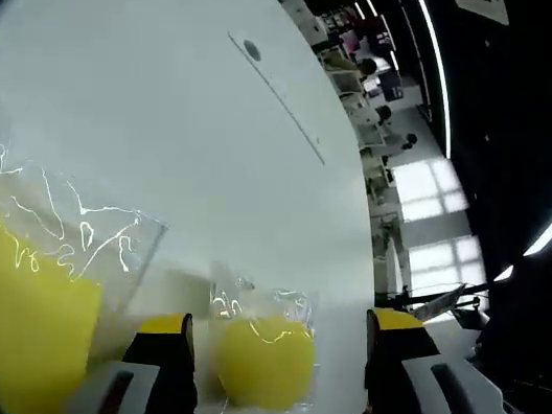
Determine whether the surface at [353, 224] or the surface at [302, 119] is closer to the camera.
A. the surface at [353, 224]
B. the surface at [302, 119]

B.

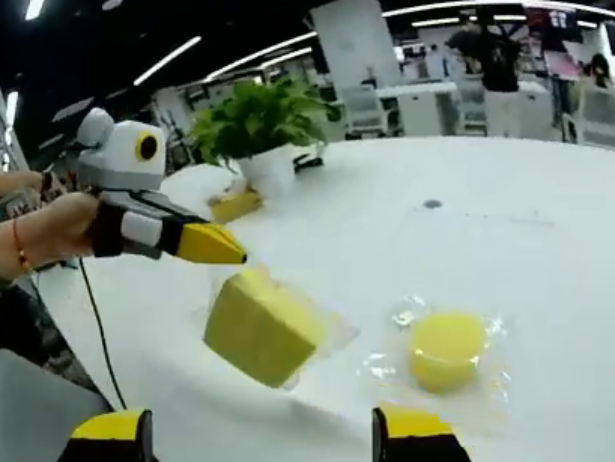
Determine whether the surface at [92, 307] or the surface at [269, 184] is closer to the camera.
A. the surface at [92, 307]
B. the surface at [269, 184]

A.

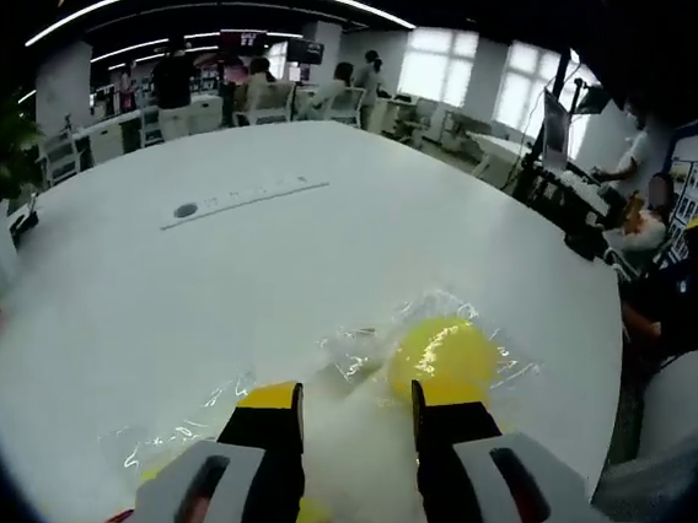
Determine whether the surface at [462, 335] or the surface at [474, 262] is closer to the camera.
A. the surface at [462, 335]
B. the surface at [474, 262]

A.

